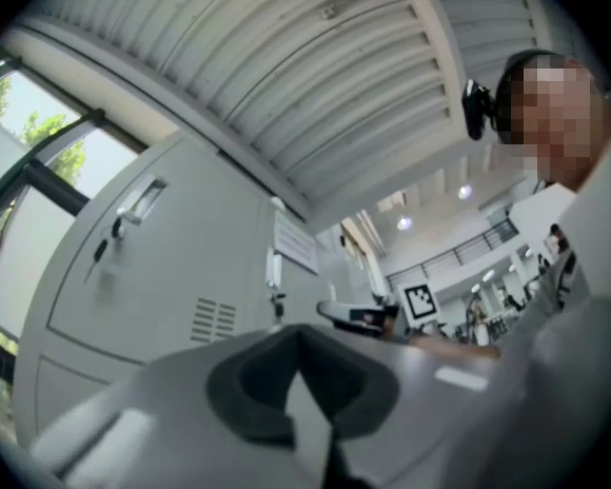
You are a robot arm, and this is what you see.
> depth of point column 401, row 139
Use cm.
127.4 centimetres
> Depth ordering question: point column 247, row 207 in front of point column 328, row 253 relative to the camera?
yep
> quick check: point column 184, row 272 or point column 272, row 115 closer to cam?
point column 184, row 272
> Is point column 425, row 147 farther from the camera than point column 413, row 243?
nope
> Find the distance between point column 328, row 253 and point column 425, row 147. Use cm.
151.2 centimetres
